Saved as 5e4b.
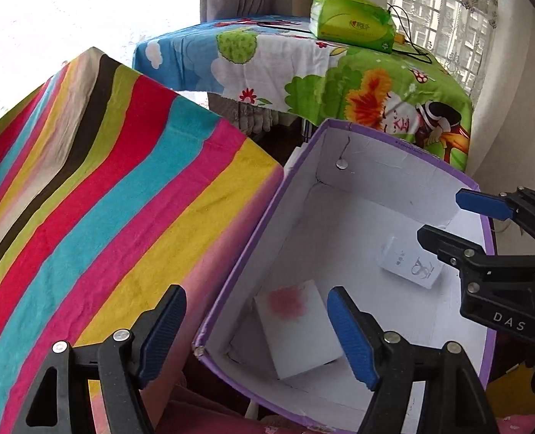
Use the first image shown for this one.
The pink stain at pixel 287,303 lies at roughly twenty-two centimetres from the camera.
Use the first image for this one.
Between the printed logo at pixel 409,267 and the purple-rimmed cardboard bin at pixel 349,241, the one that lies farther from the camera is the purple-rimmed cardboard bin.
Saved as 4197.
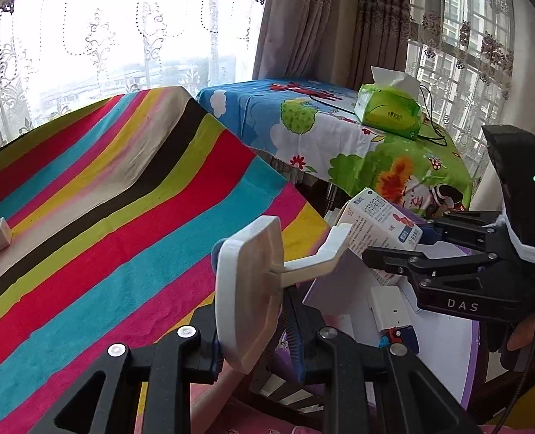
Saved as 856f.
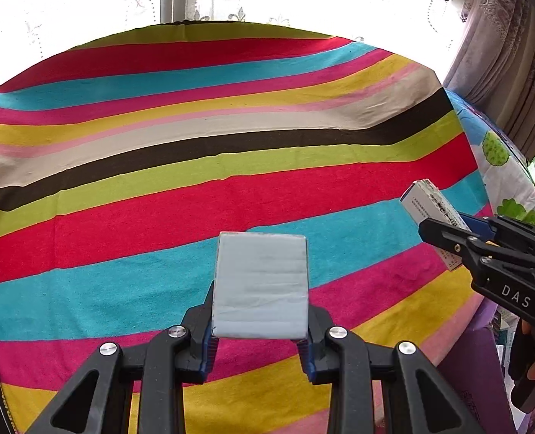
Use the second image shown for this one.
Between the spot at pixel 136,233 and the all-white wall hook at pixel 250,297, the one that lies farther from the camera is the spot at pixel 136,233.
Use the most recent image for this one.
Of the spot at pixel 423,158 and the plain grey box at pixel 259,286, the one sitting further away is the spot at pixel 423,158.
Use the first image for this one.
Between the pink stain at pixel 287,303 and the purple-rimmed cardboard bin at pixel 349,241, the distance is thirteen centimetres.
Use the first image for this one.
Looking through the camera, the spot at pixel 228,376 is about twelve centimetres away.
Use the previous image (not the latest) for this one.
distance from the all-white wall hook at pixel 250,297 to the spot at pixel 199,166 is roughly thirty-two centimetres
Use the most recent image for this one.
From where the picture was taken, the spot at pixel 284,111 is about thirty-six centimetres away.
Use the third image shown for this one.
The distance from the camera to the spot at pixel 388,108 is thirty-five centimetres.
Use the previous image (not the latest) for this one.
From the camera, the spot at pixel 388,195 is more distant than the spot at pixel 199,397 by twenty-seven centimetres.
